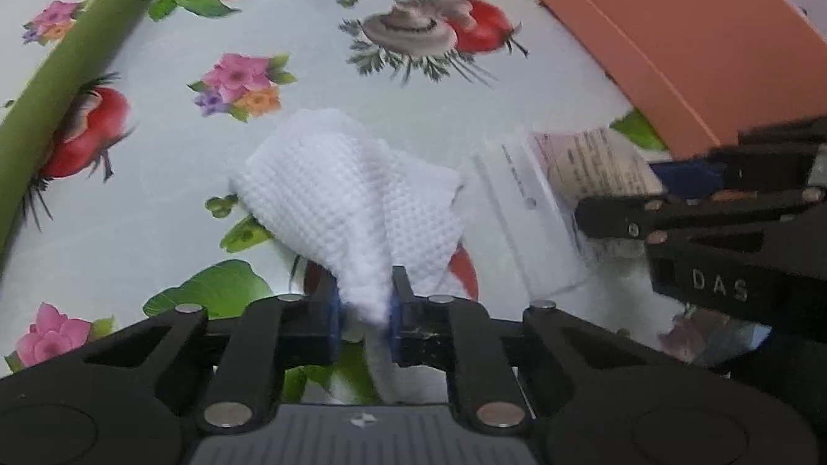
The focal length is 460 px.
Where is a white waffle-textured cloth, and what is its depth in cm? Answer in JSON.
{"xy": [348, 188], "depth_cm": 15.6}
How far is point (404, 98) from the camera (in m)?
0.25
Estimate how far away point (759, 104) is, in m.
0.17
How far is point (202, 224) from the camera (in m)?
0.19
